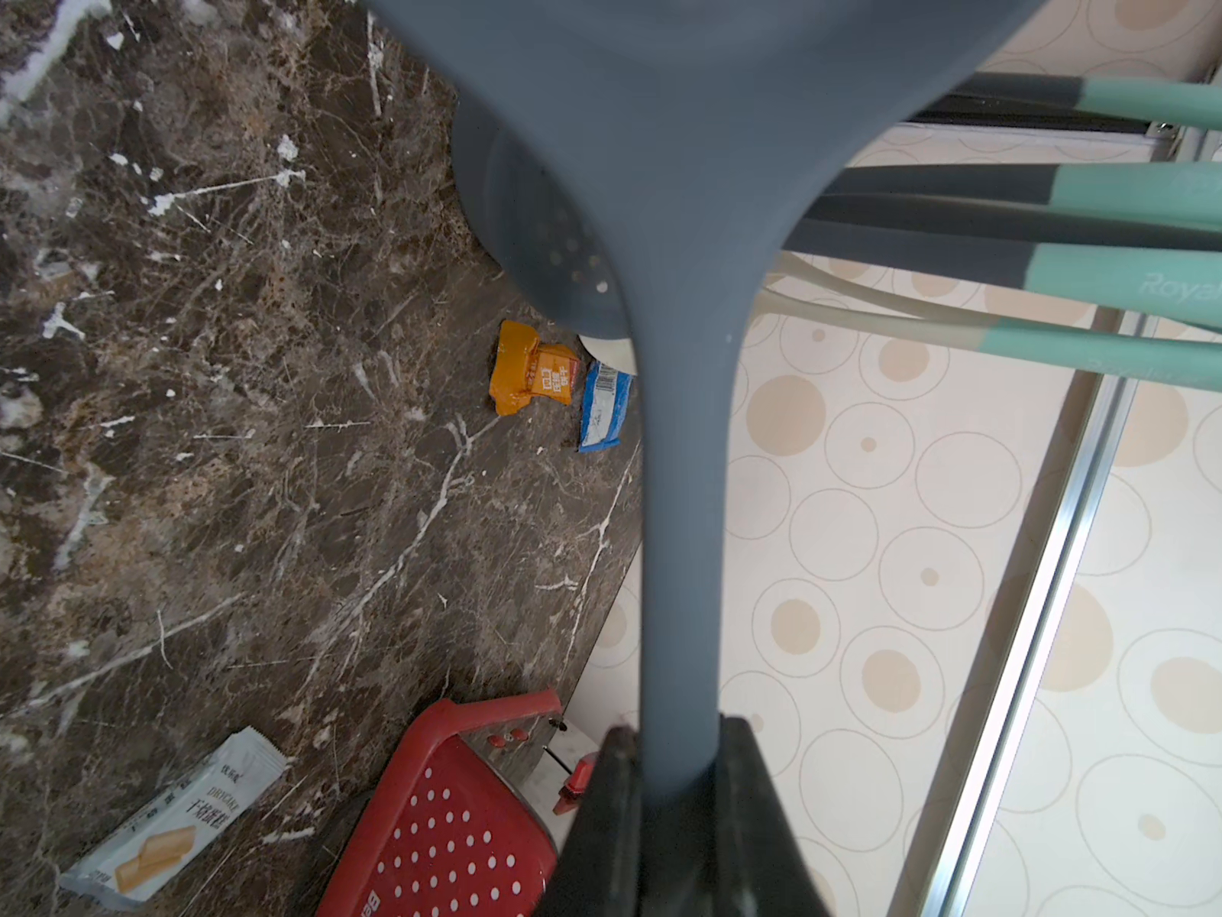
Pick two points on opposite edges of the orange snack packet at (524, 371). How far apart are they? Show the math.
Physical size: about 6.5 cm
Opposite edges: (494, 366), (575, 381)
Size in pixels = sqrt((575 - 494)^2 + (381 - 366)^2) = 82 px
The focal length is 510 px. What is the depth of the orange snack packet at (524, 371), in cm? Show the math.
Distance = focal length * physical size / size in pixels = 510 * 6.5 / 82 = 40.4 cm
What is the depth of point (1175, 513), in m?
0.49
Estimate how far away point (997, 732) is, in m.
0.47
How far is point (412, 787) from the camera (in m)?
0.39
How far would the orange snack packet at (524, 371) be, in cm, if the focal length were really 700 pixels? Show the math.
Distance = focal length * physical size / size in pixels = 700 * 6.5 / 82 = 55.5 cm
